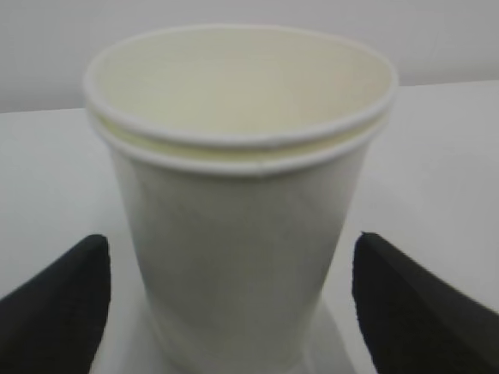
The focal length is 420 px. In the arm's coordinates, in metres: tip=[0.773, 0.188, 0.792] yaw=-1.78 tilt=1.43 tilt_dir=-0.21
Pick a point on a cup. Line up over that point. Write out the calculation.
Cup: at (225, 262)
Spot straight below the gripper: (227, 326)
Gap right in the image: about -0.004 m
Gap up in the image: about -0.029 m (measured in the arm's xy plane; from this camera angle, the point appears above the landing spot)
Image right, in the arm's axes = (cos(yaw), sin(yaw)) = (cos(-1.78), sin(-1.78)) = (-0.208, -0.978)
Image up, in the arm's axes = (-sin(yaw), cos(yaw)) = (0.978, -0.208)
Move = gap right * image right + gap up * image up = -0.004 * (-0.208, -0.978) + (-0.029) * (0.978, -0.208) = (-0.028, 0.010) m
New position = tip + move = (0.773, 0.188) + (-0.028, 0.010) = (0.745, 0.198) m
Length of the move = sqrt((-0.028)^2 + 0.010^2) = 0.030 m
Lined up before the move (within 0.02 m)? 0.030 >= 0.02, so no
